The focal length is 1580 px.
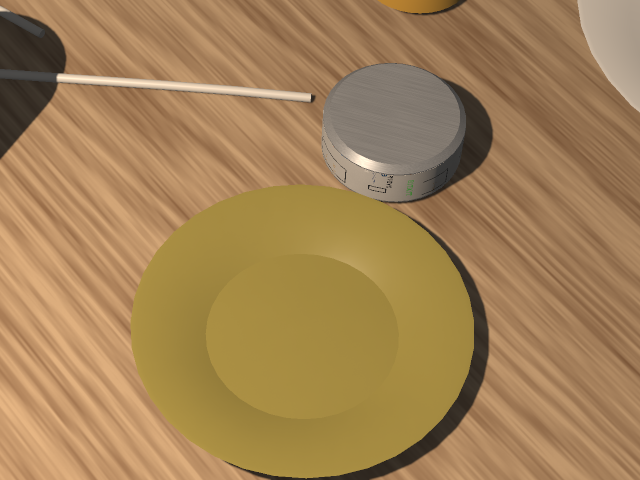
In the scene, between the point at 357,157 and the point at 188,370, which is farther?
the point at 357,157

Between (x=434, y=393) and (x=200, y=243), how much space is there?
0.161 metres

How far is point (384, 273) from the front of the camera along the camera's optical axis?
89.9 cm

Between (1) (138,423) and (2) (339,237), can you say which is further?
(2) (339,237)

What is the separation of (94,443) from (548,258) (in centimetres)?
28.2

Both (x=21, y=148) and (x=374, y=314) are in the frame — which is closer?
(x=374, y=314)

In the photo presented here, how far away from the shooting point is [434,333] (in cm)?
87.2

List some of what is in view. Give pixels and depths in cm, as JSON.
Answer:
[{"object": "plate", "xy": [302, 331], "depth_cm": 87.8}]

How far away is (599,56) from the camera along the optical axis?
3.211 feet

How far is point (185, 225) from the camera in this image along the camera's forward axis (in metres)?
0.902

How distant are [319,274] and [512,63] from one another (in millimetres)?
207

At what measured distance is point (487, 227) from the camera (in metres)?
0.929

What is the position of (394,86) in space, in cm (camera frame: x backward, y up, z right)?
(-94.2, 9.2, 4.4)

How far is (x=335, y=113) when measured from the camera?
0.929m

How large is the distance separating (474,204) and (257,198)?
0.426 feet

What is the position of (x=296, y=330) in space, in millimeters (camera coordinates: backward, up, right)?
(-879, -50, -13)

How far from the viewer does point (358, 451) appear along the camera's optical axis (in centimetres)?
82.6

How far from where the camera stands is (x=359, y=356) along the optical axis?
34.27 inches
